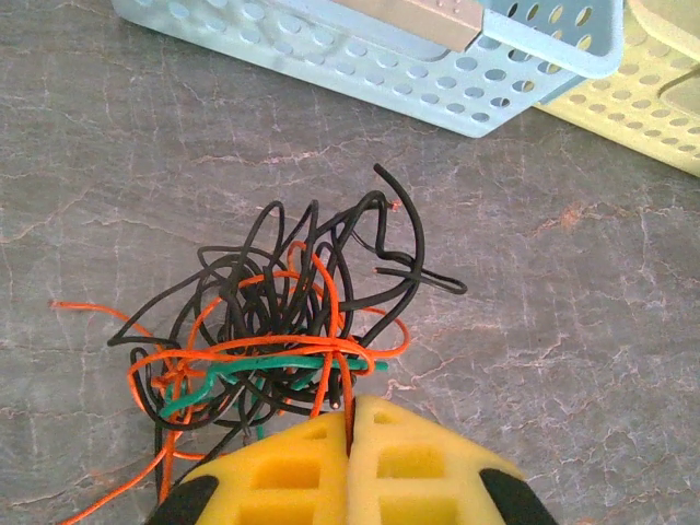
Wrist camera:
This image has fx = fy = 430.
- the spot at pixel (164, 455) distance from viewpoint: 0.17 m
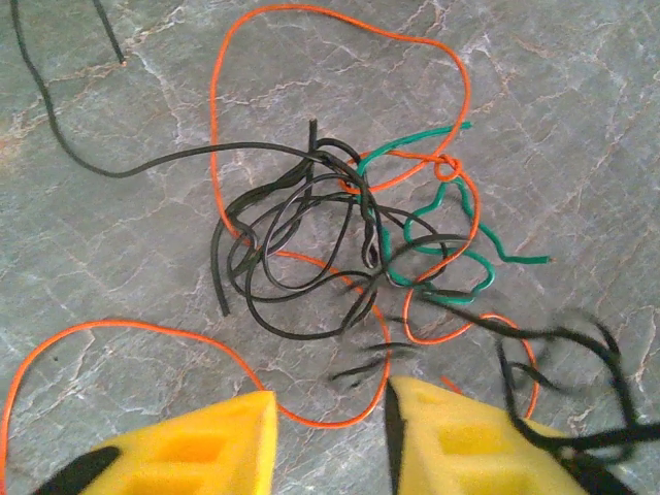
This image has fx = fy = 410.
- the spot at pixel (253, 139) distance from viewpoint: 0.17 m
